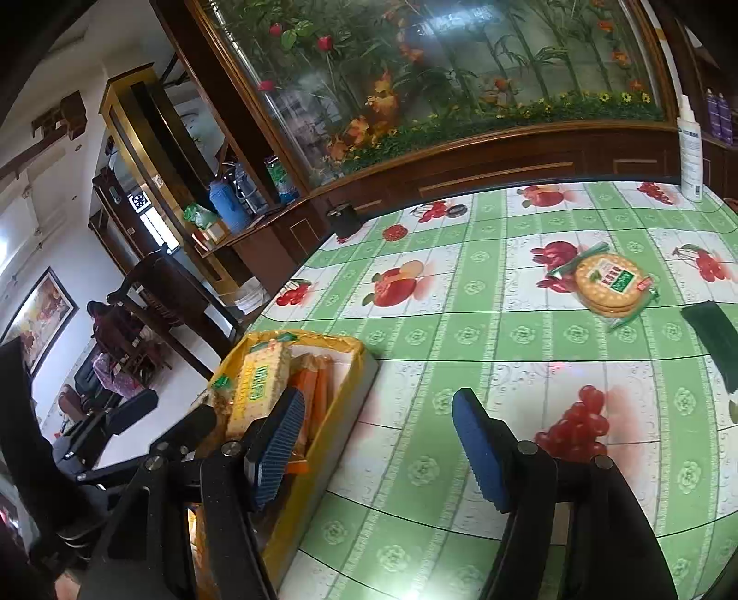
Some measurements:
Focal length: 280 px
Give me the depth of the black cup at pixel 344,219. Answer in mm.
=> 540 mm.
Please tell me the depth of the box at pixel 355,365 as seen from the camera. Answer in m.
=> 0.237 m.
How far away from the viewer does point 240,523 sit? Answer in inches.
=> 1.9 in.
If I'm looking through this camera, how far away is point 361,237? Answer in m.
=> 0.528 m.
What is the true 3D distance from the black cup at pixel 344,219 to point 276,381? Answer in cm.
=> 41.3 cm.
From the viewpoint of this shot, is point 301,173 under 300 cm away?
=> Yes.
